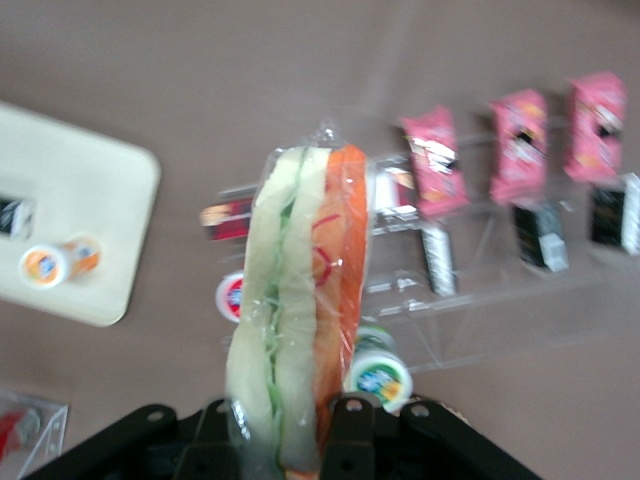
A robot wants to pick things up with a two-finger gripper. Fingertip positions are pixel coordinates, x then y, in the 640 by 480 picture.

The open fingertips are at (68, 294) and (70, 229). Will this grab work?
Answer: Yes

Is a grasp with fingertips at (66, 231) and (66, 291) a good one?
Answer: Yes

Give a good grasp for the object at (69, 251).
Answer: [[49, 235], [70, 288]]

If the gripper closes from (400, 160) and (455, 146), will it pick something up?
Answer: Yes

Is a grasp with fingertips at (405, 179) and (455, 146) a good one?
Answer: Yes

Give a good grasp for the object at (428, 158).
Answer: [[399, 180], [464, 155]]

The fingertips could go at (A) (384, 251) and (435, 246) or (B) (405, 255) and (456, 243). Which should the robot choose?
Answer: B

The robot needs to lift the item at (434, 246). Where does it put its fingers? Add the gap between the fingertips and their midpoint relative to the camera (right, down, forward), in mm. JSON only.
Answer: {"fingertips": [[410, 259], [453, 248]], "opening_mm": 51, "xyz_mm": [123, 16, 443]}

